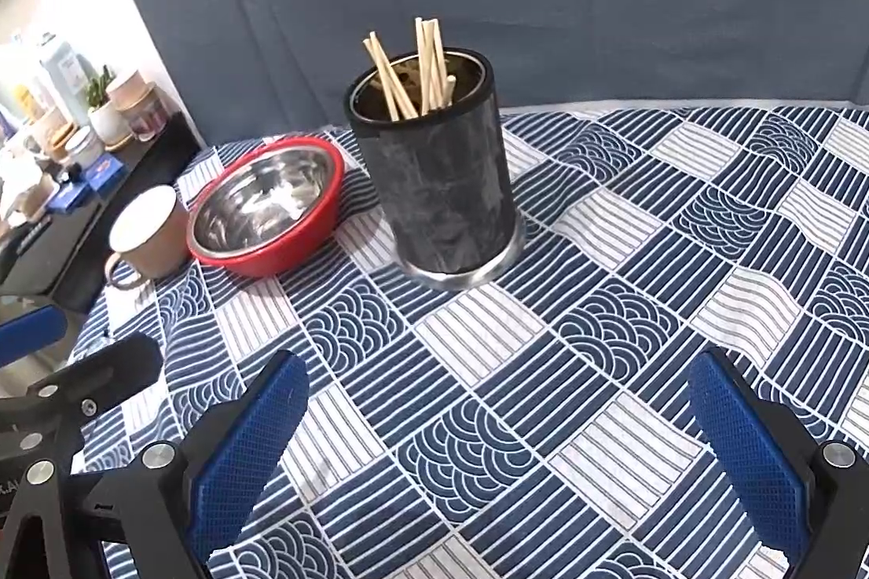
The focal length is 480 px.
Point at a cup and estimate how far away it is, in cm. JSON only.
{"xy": [438, 174], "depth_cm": 31.9}
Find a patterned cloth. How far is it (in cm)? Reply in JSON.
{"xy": [495, 510], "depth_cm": 26.5}
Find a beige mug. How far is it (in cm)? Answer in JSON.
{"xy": [150, 230], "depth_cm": 41.7}
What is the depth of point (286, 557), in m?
0.25
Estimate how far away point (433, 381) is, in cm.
33.8
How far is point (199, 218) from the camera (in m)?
0.44
